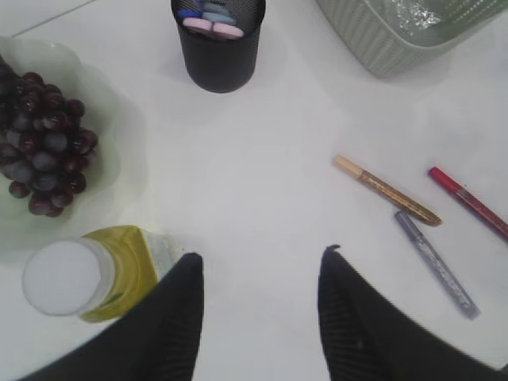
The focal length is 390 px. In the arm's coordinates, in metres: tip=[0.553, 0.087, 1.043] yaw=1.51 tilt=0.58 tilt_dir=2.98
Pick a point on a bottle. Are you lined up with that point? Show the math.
Bottle: at (96, 275)
Spot straight below the gripper: (239, 266)
Error right in the picture ≈ -0.076 m
Error up in the picture ≈ -0.002 m
Picture right, in the arm's axes = (cos(yaw), sin(yaw)) = (cos(1.51), sin(1.51)) = (0.061, 0.998)
Picture up, in the arm's axes = (-sin(yaw), cos(yaw)) = (-0.998, 0.061)
Move = error right * picture right + error up * picture up = -0.076 * (0.061, 0.998) + (-0.002) * (-0.998, 0.061) = (-0.003, -0.076) m
Target = tip + move = (0.553, 0.087) + (-0.003, -0.076) = (0.550, 0.011) m
Distance to move = sqrt((-0.003)^2 + (-0.076)^2) = 0.076 m
Lined up (within 0.02 m)? 0.076 >= 0.02, so no
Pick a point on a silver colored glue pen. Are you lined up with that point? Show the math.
Silver colored glue pen: at (431, 257)
Spot straight below the gripper: (239, 266)
Error right in the picture ≈ 0.196 m
Error up in the picture ≈ 0.012 m
Picture right, in the arm's axes = (cos(yaw), sin(yaw)) = (cos(1.51), sin(1.51)) = (0.061, 0.998)
Picture up, in the arm's axes = (-sin(yaw), cos(yaw)) = (-0.998, 0.061)
Move = error right * picture right + error up * picture up = 0.196 * (0.061, 0.998) + 0.012 * (-0.998, 0.061) = (0.000, 0.196) m
Target = tip + move = (0.553, 0.087) + (0.000, 0.196) = (0.553, 0.283) m
Distance to move = sqrt(0.000^2 + 0.196^2) = 0.196 m
Lined up (within 0.02 m)? 0.196 >= 0.02, so no
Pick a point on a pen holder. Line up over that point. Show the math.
Pen holder: at (221, 67)
Spot straight below the gripper: (239, 266)
Error right in the picture ≈ -0.023 m
Error up in the picture ≈ 0.188 m
Picture right, in the arm's axes = (cos(yaw), sin(yaw)) = (cos(1.51), sin(1.51)) = (0.061, 0.998)
Picture up, in the arm's axes = (-sin(yaw), cos(yaw)) = (-0.998, 0.061)
Move = error right * picture right + error up * picture up = -0.023 * (0.061, 0.998) + 0.188 * (-0.998, 0.061) = (-0.189, -0.011) m
Target = tip + move = (0.553, 0.087) + (-0.189, -0.011) = (0.364, 0.076) m
Distance to move = sqrt((-0.189)^2 + (-0.011)^2) = 0.189 m
Already lined up (within 0.02 m)? 0.189 >= 0.02, so no
